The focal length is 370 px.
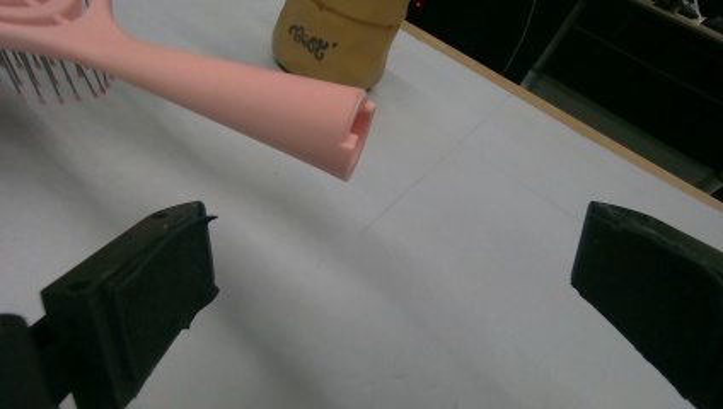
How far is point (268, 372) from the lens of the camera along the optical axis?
5.03 inches

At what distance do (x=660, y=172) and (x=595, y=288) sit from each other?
437mm

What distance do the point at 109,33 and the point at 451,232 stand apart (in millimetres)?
174

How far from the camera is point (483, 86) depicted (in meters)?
0.371

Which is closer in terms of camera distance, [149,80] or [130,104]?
[149,80]

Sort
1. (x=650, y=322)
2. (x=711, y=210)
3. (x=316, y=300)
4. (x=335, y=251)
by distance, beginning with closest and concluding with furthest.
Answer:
(x=650, y=322), (x=316, y=300), (x=335, y=251), (x=711, y=210)

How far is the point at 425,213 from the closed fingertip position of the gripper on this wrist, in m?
0.101

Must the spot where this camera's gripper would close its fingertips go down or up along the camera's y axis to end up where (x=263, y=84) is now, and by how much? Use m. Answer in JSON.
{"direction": "up", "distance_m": 0.044}

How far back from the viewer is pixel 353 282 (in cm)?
16.4

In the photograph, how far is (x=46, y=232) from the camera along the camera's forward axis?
0.137 m

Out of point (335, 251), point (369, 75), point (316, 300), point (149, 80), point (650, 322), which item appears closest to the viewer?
point (650, 322)

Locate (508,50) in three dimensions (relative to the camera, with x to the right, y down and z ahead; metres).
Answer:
(0.618, -0.643, 1.538)

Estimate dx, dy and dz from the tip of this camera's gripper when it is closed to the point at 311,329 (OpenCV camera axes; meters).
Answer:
(-0.028, 0.042, 0.031)

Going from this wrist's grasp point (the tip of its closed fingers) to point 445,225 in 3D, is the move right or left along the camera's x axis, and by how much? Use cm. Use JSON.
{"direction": "right", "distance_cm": 3.9}

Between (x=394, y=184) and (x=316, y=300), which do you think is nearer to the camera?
(x=316, y=300)

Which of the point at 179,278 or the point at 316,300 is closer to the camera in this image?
the point at 179,278

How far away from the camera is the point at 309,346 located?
0.138 meters

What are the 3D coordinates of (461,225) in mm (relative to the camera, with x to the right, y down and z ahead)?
(58, 12, 212)

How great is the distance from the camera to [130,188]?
162 millimetres

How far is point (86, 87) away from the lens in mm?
195

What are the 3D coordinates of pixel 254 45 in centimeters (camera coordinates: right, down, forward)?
(-8.2, -12.4, 28.7)

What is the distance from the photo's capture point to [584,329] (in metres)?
0.186

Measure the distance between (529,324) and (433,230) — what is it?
0.065 meters

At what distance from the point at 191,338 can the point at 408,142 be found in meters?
0.181

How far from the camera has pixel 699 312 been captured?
64 millimetres

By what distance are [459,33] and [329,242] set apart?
1745mm

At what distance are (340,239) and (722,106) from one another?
166.2cm
